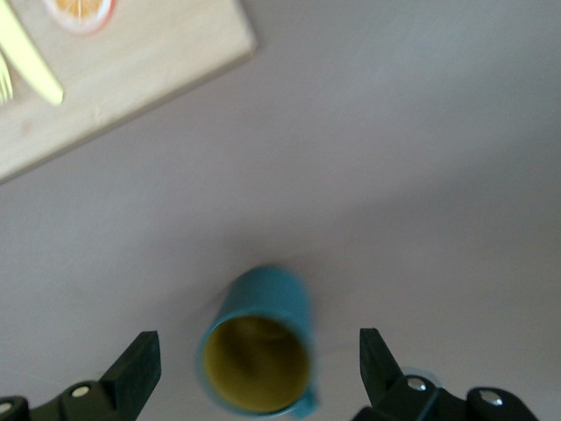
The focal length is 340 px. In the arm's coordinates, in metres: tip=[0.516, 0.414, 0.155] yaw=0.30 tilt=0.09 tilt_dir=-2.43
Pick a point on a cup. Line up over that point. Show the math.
Cup: pixel (264, 335)
Where the gripper would land: (283, 252)
Error right in the picture ≈ -0.018 m
Error up in the picture ≈ -0.077 m
Picture right, in the arm's axes = (cos(yaw), sin(yaw)) = (cos(0.30), sin(0.30)) = (0.955, 0.296)
Picture up, in the arm's axes = (-sin(yaw), cos(yaw)) = (-0.296, 0.955)
Move = error right × picture right + error up × picture up = -0.018 × (0.955, 0.296) + (-0.077) × (-0.296, 0.955) = (0.006, -0.079) m
Goal = tip + move = (0.516, 0.414) + (0.006, -0.079) = (0.522, 0.335) m
Length of the move = √(0.006² + (-0.079)²) = 0.079 m
Already lined up (within 0.02 m)? 0.079 ≥ 0.02, so no
